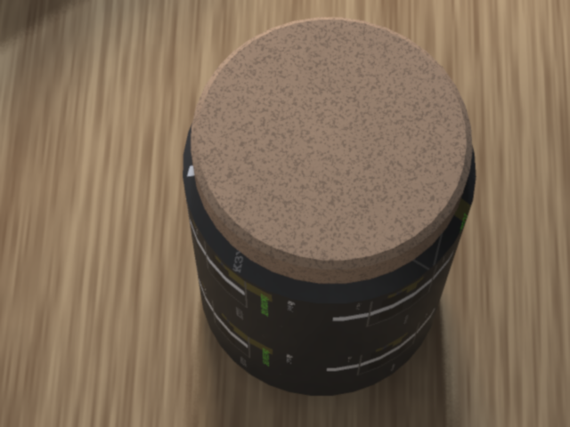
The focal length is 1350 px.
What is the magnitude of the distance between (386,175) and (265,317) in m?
0.062

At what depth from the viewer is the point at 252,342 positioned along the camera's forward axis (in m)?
0.439

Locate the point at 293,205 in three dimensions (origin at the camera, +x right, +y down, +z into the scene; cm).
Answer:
(0.2, -0.2, 37.4)

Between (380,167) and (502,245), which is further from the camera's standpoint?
(502,245)

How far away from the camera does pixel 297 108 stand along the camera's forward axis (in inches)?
15.20

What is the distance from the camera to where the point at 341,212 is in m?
0.373

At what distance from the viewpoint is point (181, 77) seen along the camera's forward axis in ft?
1.738

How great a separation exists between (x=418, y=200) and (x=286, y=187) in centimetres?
3.7

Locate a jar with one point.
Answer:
[326, 201]

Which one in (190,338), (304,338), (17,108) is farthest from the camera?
(17,108)

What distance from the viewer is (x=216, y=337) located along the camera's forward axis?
0.478 meters

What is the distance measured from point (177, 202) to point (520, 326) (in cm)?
13.5

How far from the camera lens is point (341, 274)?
37.2 cm

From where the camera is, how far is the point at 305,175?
0.378 meters

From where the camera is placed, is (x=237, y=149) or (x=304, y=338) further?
(x=304, y=338)

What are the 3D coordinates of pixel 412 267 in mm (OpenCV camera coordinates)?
(36, 15, 385)

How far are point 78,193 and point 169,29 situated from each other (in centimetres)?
7.8

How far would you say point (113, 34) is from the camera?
0.537m
